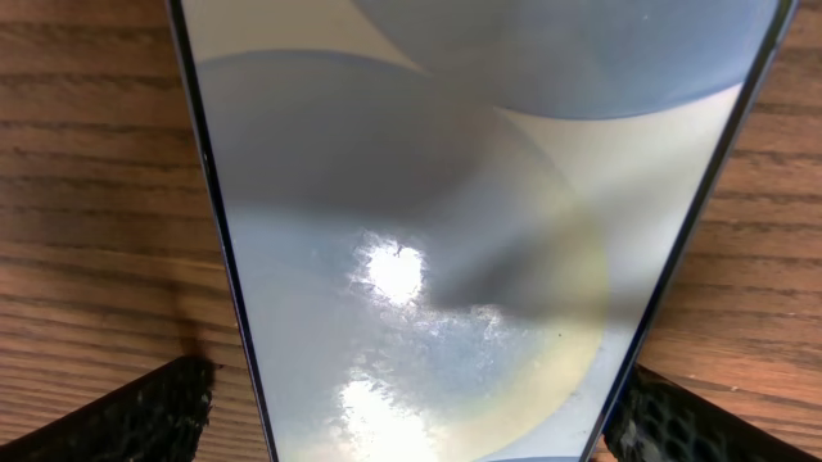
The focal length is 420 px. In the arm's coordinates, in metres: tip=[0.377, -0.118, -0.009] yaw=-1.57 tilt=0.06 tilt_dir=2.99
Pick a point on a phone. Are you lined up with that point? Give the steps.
Phone: at (464, 148)
Where the gripper would land: (407, 379)
Offset right in the image ≈ 0.009 m
Offset up in the image ≈ 0.055 m
Image right, in the arm's axes = (cos(yaw), sin(yaw)) = (cos(-1.57), sin(-1.57)) = (0.001, -1.000)
Image up, in the arm's axes = (-sin(yaw), cos(yaw)) = (1.000, 0.001)
Move = offset right × image right + offset up × image up = 0.009 × (0.001, -1.000) + 0.055 × (1.000, 0.001) = (0.055, -0.009) m
Goal = tip + move = (0.377, -0.118) + (0.055, -0.009) = (0.432, -0.127) m
Distance to move = √(0.055² + (-0.009)²) = 0.056 m
Lined up (within 0.02 m)? 0.056 ≥ 0.02, so no
